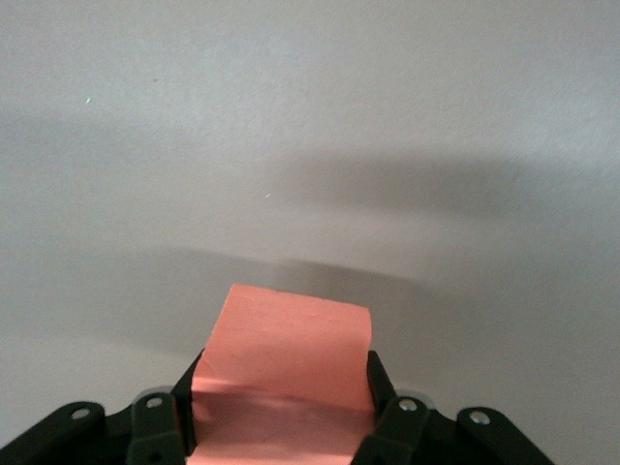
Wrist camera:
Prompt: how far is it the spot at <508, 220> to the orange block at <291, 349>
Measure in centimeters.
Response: 16.0

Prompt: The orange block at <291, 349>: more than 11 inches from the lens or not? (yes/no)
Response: No

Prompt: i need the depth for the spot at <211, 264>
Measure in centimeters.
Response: 24.0

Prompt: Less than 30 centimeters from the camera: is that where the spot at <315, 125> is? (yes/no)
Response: Yes

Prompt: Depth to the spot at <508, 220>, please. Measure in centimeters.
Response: 22.2

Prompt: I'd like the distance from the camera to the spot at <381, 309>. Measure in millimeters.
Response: 240

